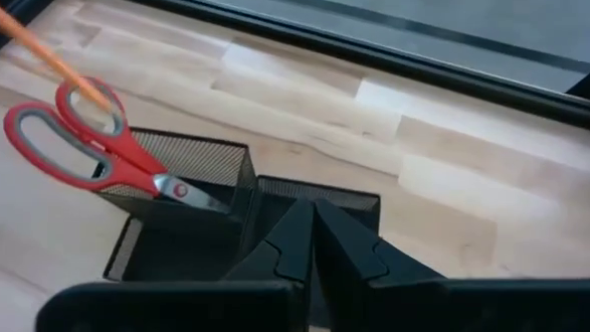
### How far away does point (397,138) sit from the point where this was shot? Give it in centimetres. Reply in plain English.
Point (397,138) appears at a camera distance of 35 cm.

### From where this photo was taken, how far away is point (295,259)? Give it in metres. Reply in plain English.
The distance between the lens and point (295,259) is 0.07 m.

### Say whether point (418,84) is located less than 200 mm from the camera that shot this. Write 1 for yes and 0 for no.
0

